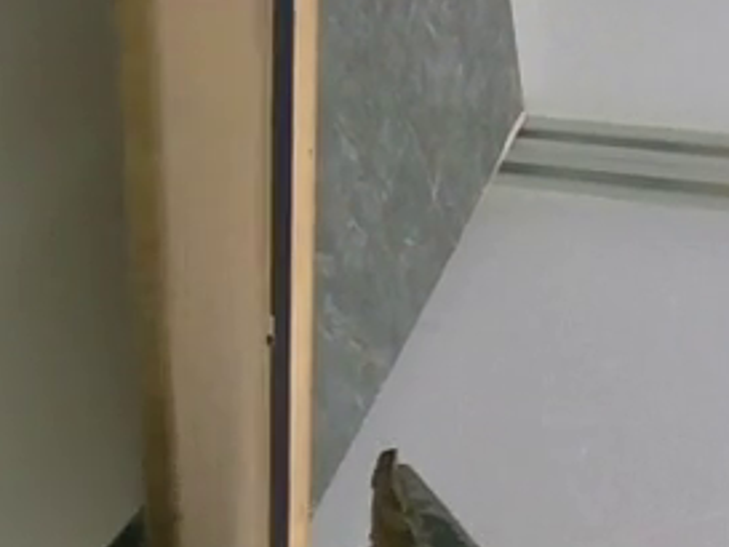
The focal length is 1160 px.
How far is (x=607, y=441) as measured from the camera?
50.9 centimetres

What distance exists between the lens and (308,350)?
16.31 inches

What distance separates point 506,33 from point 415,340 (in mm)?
159

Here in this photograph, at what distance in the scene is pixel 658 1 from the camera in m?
0.586

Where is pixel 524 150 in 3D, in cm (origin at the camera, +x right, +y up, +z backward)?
(8.9, 6.7, -65.7)

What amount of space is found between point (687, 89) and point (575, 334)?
150mm

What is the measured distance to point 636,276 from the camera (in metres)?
0.584

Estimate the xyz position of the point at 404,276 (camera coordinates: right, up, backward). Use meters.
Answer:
(0.017, -0.002, -0.518)

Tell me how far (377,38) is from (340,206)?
2.67 inches

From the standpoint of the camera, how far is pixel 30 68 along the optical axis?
0.938 feet

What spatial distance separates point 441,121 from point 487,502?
0.567 feet

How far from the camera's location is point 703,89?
0.609m

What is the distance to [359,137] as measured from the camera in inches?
17.99

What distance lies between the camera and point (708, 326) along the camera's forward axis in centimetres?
55.1

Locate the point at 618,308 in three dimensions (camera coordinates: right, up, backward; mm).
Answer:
(123, -18, -569)

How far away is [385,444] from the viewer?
1.729 ft
